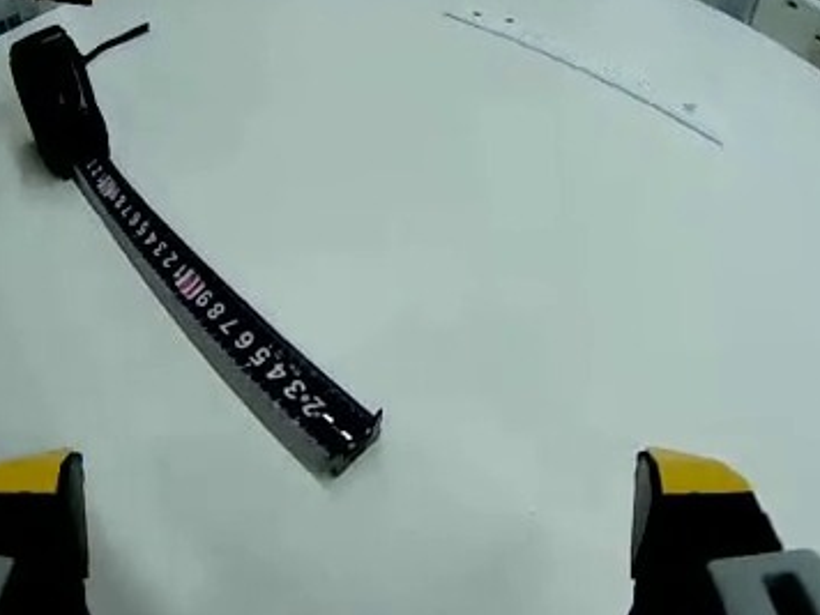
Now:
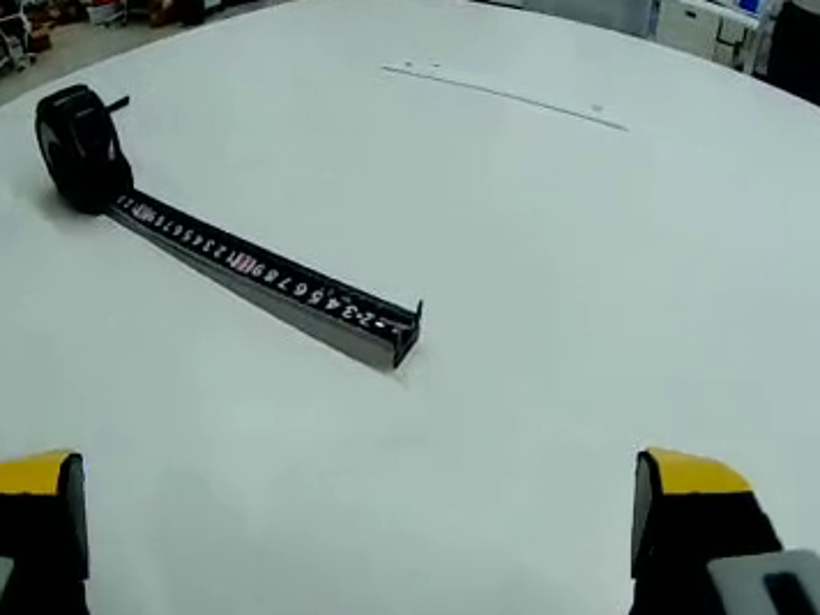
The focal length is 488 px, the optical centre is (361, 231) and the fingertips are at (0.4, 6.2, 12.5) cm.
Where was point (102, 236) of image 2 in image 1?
[65, 205]
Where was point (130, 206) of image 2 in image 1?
[97, 174]
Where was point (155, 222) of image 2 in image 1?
[115, 202]
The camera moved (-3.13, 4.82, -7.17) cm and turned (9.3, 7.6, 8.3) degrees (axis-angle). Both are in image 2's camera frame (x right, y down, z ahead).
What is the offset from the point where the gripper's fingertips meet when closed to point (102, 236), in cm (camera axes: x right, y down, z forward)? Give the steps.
In image 1: (65, 205)
Lens distortion: too large to triangulate
Estimated depth ≈ 29.9 cm
Right of the camera ≈ -17.6 cm
Down from the camera ≈ 0.3 cm
From the fingertips = (right, down, depth) - fingertips = (-17.6, 0.3, 29.9) - (0.4, 6.2, 12.5) = (-18.0, -5.9, 17.4) cm
Would the fingertips close on that exact spot? no
